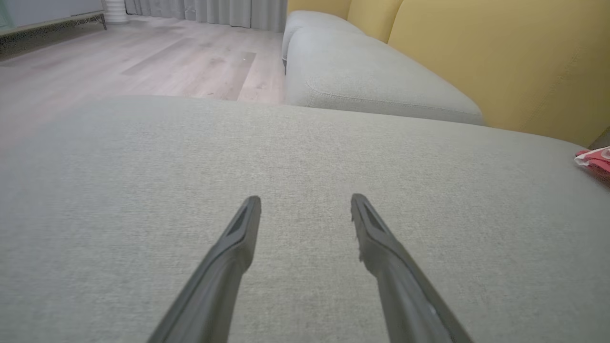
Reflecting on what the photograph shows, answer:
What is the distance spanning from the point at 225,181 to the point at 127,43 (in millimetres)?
2466

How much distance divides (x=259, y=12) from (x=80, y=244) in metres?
3.773

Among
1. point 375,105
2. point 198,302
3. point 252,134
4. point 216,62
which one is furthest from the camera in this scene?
point 216,62

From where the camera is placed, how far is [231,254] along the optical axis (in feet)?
0.249

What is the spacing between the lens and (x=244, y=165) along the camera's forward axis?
241 millimetres

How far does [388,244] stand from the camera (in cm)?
7.6

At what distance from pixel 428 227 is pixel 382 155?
110mm

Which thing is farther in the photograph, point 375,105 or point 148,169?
point 375,105

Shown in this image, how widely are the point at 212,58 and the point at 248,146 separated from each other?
1.927 meters

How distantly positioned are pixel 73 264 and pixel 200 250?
0.082m

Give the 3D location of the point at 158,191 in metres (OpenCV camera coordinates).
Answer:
(-0.128, 0.008, 0.203)

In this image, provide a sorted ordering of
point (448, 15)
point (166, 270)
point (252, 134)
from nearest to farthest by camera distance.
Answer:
1. point (166, 270)
2. point (252, 134)
3. point (448, 15)

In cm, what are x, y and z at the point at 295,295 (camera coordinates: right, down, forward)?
(-0.6, 7.5, 15.4)

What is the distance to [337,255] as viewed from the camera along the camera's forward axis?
177 millimetres

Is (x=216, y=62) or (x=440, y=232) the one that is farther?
(x=216, y=62)

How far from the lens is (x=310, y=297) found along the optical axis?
0.154 metres

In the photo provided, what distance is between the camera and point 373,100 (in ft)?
1.967

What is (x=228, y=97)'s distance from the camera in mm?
1279

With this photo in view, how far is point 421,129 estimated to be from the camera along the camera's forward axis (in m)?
0.371

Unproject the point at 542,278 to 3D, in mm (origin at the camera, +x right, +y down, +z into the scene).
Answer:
(199, 81, 185)

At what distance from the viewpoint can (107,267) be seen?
15.1 cm

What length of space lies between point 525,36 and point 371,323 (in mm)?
876

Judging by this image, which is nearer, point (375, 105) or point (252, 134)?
point (252, 134)
